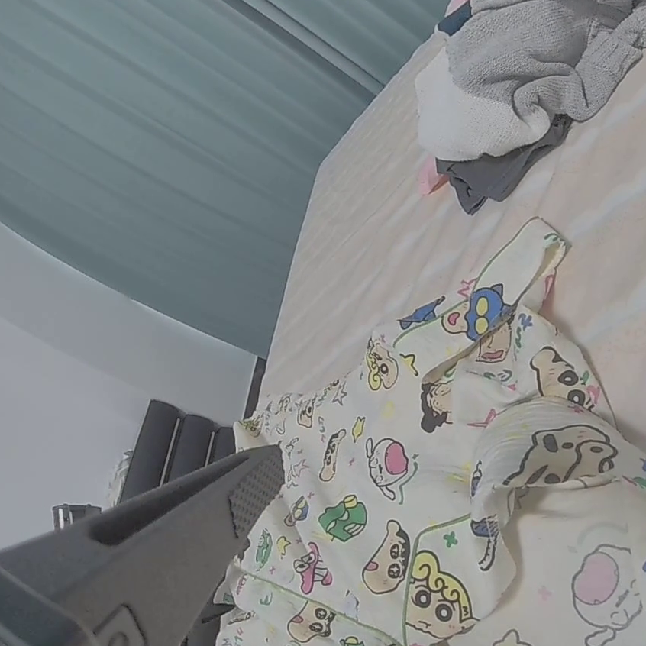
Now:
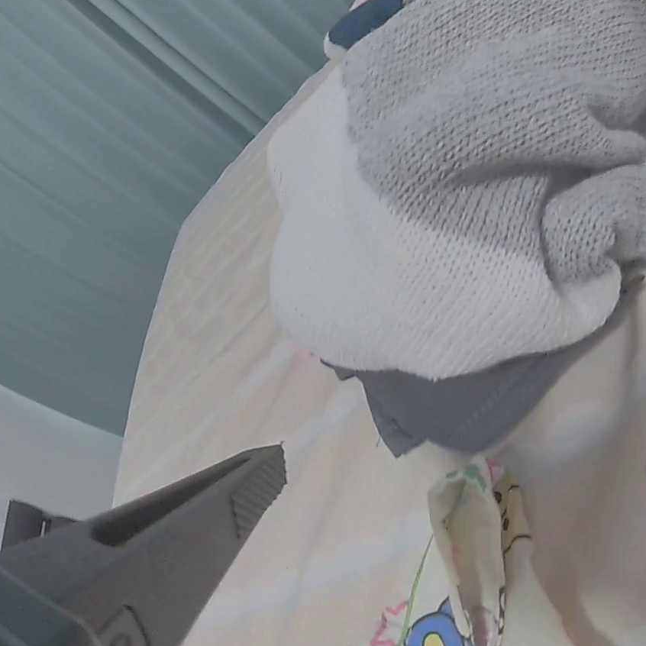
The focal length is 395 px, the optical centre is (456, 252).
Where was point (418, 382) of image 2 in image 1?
[476, 162]
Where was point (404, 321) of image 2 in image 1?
[468, 131]
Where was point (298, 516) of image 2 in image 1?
[418, 260]
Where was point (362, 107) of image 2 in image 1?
[454, 61]
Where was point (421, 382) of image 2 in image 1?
[477, 162]
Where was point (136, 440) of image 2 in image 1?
[294, 298]
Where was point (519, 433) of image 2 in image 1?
[517, 188]
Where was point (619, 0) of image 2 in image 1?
[550, 10]
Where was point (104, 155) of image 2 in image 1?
[249, 114]
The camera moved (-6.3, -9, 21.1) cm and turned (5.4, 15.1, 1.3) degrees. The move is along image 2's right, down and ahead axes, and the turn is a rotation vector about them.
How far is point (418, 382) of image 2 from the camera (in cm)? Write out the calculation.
Match in image 1: (476, 162)
Lens distortion: small
Without the rotation = (476, 162) rotated by (-5.4, -15.1, -1.3) degrees = (369, 200)
Disparity in y = 200 - 382 = -182 px
Pixels from centre = 200 - 252 = -52 px
Depth = (focal length * move down - pixels from centre * move ahead) / disparity = (395 * (-9) - (-52) * 21.1) / (-182) = (-3555 - (-1097.2)) / (-182) = -2457.8 / (-182) = 13.5 cm
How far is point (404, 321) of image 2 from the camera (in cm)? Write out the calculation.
Match in image 1: (468, 131)
Lens distortion: small
Without the rotation = (468, 131) rotated by (-5.4, -15.1, -1.3) degrees = (361, 169)
Disparity in y = 169 - 321 = -152 px
Pixels from centre = 169 - 252 = -83 px
Depth = (focal length * move down - pixels from centre * move ahead) / disparity = (395 * (-9) - (-83) * 21.1) / (-152) = (-3555 - (-1751.3)) / (-152) = -1803.7 / (-152) = 11.9 cm
